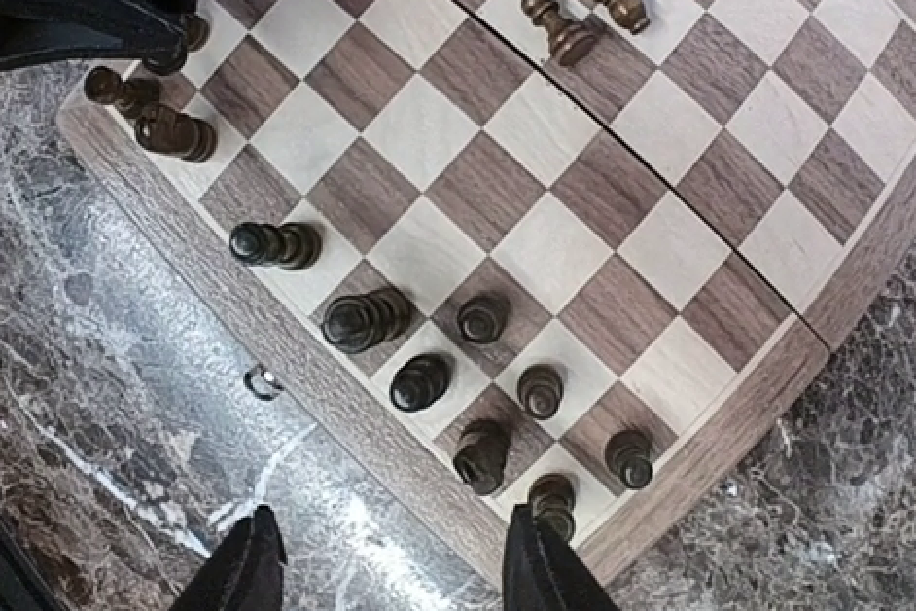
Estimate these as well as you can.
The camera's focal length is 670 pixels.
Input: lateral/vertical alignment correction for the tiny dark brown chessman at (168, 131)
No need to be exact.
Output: 76 mm to the left, 18 mm up
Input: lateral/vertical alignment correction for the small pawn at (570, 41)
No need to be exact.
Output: 59 mm to the right, 46 mm up
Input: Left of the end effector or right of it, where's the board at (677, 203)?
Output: right
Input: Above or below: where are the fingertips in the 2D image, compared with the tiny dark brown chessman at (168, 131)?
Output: below
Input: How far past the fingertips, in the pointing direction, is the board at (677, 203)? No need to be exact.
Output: 129 mm
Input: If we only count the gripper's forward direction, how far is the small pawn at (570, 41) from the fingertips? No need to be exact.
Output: 153 mm
